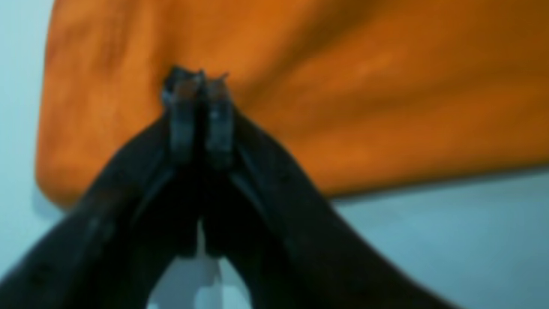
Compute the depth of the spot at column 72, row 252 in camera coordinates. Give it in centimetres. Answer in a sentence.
The distance from the camera to the spot at column 72, row 252 is 6.1 centimetres.
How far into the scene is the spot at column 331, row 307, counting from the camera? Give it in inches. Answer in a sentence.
The range from the camera to the spot at column 331, row 307 is 2.3 inches.
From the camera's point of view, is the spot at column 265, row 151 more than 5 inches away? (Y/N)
N
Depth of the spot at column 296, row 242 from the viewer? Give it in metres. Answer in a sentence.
Seen from the camera, the spot at column 296, row 242 lies at a depth of 0.068 metres.
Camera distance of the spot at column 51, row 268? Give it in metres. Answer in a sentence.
The spot at column 51, row 268 appears at a camera distance of 0.058 metres.
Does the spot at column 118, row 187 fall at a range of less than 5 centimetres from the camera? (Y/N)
N
